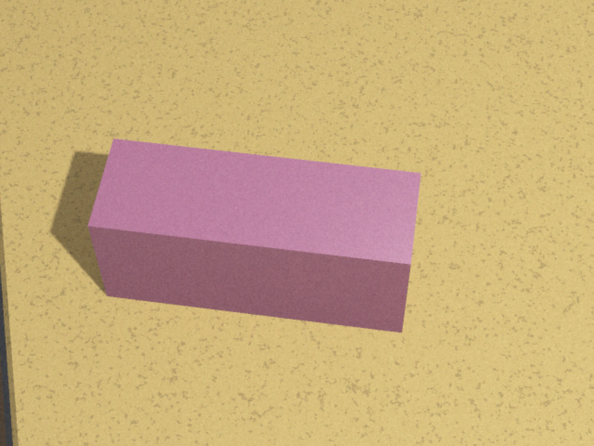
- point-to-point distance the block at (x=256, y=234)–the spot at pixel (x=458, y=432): 86 mm
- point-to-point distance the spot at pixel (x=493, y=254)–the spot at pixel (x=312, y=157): 73 mm
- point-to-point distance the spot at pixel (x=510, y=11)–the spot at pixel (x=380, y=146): 84 mm
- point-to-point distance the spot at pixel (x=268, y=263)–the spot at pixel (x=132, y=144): 59 mm
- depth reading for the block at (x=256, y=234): 356 mm
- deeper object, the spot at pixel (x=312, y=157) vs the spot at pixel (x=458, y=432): the spot at pixel (x=312, y=157)
